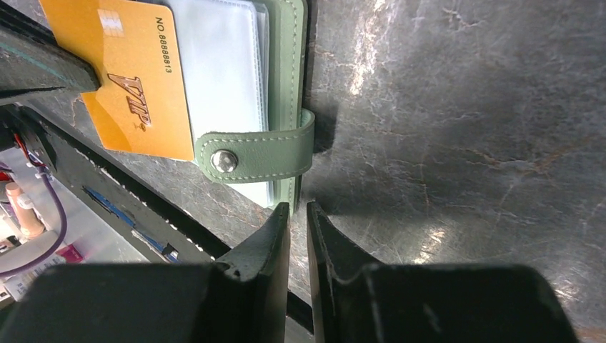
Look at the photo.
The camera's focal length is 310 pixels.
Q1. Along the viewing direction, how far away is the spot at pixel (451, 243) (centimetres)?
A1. 11.7

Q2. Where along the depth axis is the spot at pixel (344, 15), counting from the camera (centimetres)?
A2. 9.7

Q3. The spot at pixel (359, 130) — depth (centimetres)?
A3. 11.5

